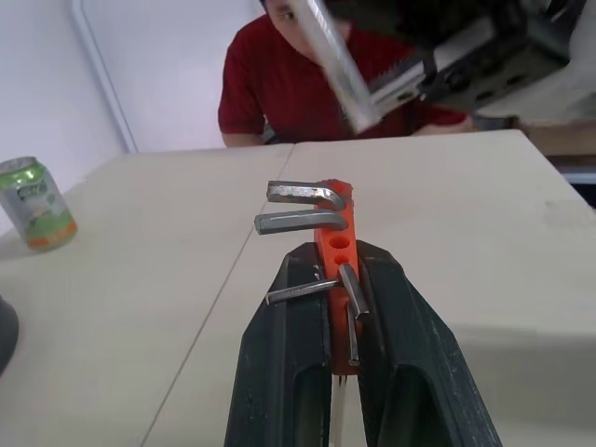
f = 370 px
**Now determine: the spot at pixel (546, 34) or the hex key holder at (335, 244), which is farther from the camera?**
spot at pixel (546, 34)

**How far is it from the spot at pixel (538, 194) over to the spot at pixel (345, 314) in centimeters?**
45.9

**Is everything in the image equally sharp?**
No, the dark object at the top looks blurry, while the middle of the image is clearer.

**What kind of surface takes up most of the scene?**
It is a pale, light-coloured tabletop with a thin seam running across it.

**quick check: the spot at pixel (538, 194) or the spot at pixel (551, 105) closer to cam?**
spot at pixel (551, 105)

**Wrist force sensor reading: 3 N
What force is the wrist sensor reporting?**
The wrist sensor is reporting a force of 3 N.

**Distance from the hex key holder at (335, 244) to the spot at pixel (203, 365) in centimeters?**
24.7

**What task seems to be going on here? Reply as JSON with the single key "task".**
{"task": "holding an orange holder of hex keys in a gripper"}

